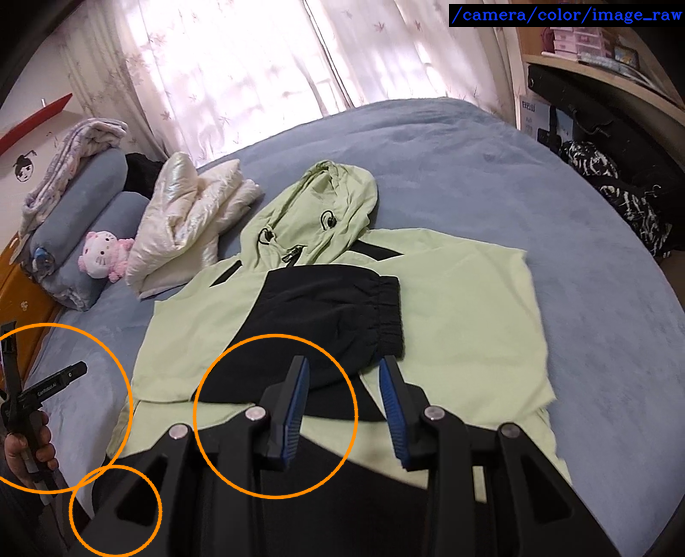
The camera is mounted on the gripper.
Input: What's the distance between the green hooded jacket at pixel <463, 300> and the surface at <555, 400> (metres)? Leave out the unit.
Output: 0.147
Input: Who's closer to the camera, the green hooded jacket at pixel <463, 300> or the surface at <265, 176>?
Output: green hooded jacket at pixel <463, 300>
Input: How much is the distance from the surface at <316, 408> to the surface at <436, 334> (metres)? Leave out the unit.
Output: 0.137
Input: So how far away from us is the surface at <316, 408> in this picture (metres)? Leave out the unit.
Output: 0.232
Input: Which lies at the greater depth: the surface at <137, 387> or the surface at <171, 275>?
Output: surface at <171, 275>
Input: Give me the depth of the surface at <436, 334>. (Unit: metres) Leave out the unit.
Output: 0.248
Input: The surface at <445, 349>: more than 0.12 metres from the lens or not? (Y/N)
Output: Y
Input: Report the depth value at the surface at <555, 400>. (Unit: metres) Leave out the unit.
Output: 0.163
